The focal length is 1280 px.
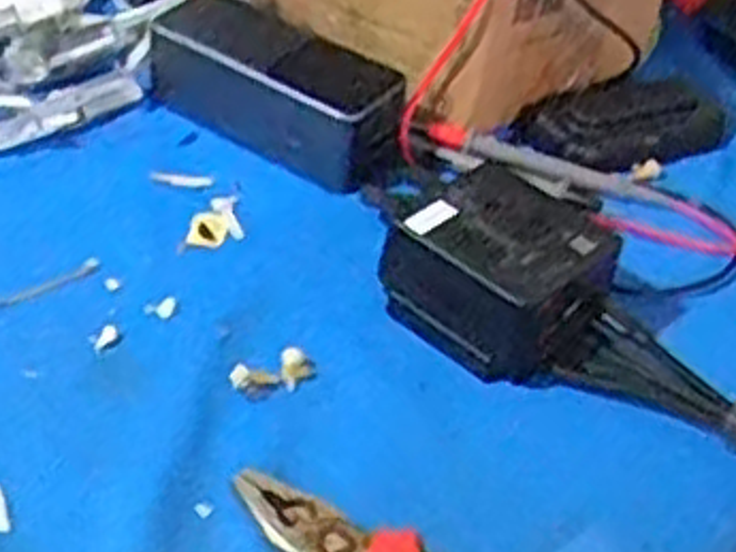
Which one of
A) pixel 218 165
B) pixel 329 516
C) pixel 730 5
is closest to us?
pixel 329 516

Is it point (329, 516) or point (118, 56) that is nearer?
point (329, 516)

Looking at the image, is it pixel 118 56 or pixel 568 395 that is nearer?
pixel 568 395

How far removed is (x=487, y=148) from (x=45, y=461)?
284 millimetres

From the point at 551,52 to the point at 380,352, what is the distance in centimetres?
20.9

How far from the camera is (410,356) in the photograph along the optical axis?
55.1 cm

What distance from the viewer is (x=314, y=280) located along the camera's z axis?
22.38 inches

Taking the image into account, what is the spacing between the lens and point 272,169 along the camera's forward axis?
24.95 inches

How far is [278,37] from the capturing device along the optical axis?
651 millimetres

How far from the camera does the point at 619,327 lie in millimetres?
537

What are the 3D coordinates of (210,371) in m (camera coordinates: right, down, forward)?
(-0.065, 0.040, 0.527)

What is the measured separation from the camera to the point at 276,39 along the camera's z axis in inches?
25.65

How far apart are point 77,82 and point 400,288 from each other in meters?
0.226

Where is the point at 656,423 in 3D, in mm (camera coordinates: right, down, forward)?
(119, 61, 530)

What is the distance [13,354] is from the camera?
20.38 inches

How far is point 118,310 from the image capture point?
54.5 cm

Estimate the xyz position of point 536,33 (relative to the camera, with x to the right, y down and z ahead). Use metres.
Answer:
(0.086, -0.124, 0.652)

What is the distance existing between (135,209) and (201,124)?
7.9 cm

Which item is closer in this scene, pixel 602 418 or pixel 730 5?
pixel 602 418

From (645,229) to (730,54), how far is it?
0.185m

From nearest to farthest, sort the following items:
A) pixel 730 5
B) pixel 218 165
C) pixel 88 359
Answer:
pixel 88 359
pixel 218 165
pixel 730 5

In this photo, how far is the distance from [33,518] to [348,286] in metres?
0.176

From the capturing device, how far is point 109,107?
64.8 centimetres
